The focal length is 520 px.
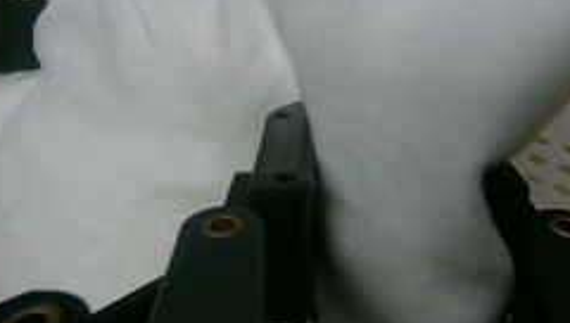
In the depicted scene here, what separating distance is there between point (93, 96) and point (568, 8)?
0.413ft

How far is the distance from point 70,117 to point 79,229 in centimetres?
4.4

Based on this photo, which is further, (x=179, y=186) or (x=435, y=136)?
(x=179, y=186)

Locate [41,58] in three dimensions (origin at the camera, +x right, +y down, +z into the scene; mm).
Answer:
(-75, -32, 161)

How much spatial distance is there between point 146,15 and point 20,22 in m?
0.047

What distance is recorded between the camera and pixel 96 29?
15.2 cm

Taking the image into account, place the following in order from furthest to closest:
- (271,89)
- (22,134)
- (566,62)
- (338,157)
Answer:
(22,134) > (271,89) > (338,157) > (566,62)

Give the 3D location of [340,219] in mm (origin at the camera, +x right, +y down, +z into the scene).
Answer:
(9, 9, 85)

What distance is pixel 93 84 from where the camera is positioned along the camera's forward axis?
0.150 meters

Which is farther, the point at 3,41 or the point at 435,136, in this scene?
the point at 3,41

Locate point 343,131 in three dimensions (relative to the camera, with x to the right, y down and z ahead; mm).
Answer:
(10, -5, 85)

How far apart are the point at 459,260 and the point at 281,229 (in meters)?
0.026

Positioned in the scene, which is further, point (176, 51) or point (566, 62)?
point (176, 51)

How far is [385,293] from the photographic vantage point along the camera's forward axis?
81mm

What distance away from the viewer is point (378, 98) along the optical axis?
7.8cm

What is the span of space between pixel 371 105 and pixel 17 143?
0.379 feet

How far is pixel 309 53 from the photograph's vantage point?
9.1cm

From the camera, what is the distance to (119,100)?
146mm

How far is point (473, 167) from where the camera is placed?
0.072 meters

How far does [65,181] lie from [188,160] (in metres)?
0.035

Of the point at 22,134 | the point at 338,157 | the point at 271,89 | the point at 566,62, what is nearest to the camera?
the point at 566,62

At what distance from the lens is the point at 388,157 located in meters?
0.078

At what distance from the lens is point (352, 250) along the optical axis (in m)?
0.084
